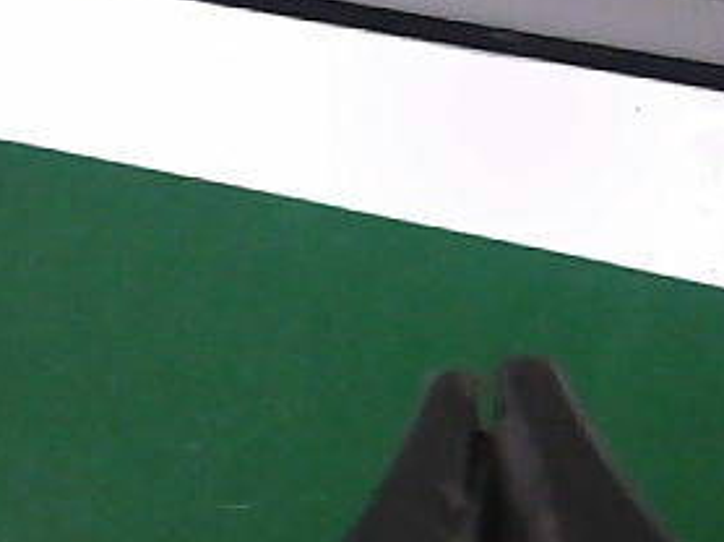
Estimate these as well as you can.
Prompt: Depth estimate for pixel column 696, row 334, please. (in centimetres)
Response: Maybe 37.2 cm.

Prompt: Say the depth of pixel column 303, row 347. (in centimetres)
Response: Close to 38.4 cm.

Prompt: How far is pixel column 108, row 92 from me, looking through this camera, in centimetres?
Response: Looks like 60.6 cm.

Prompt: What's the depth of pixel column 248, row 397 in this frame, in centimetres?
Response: Depth: 37.2 cm.

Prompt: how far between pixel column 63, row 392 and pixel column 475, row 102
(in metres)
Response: It's about 0.265 m.

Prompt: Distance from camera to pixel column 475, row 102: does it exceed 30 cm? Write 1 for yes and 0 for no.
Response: 1

